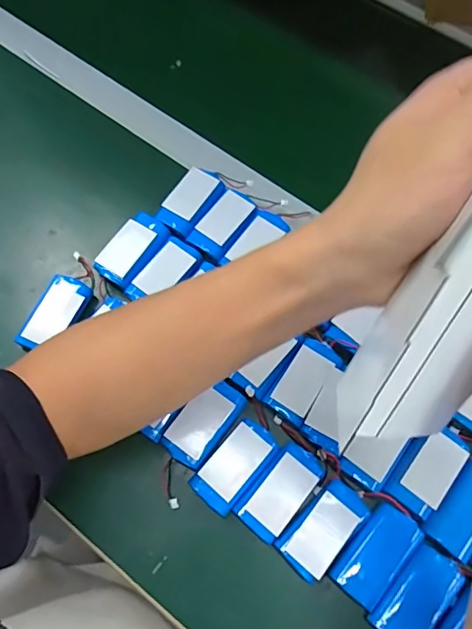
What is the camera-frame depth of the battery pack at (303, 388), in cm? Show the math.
Opposite edges: (327, 345), (279, 416)
Physical size across the view ≈ 6.8 cm
Size in the image = √((327 − 279)² + (416 − 345)²) = 86 px
Focal length ≈ 490 px
Distance from the camera = focal length × physical size ÷ size in the image = 490 × 6.8 ÷ 86 = 38.7 cm
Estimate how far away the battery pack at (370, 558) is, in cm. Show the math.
Opposite edges: (405, 515), (348, 596)
Physical size across the view ≈ 7.2 cm
Size in the image = √((405 − 348)² + (596 − 515)²) = 99 px
Distance from the camera = focal length × physical size ÷ size in the image = 490 × 7.2 ÷ 99 = 35.6 cm
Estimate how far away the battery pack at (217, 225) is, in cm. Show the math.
Opposite edges: (242, 195), (201, 251)
Physical size across the view ≈ 6.3 cm
Size in the image = √((242 − 201)² + (251 − 195)²) = 69 px
Distance from the camera = focal length × physical size ÷ size in the image = 490 × 6.3 ÷ 69 = 44.7 cm
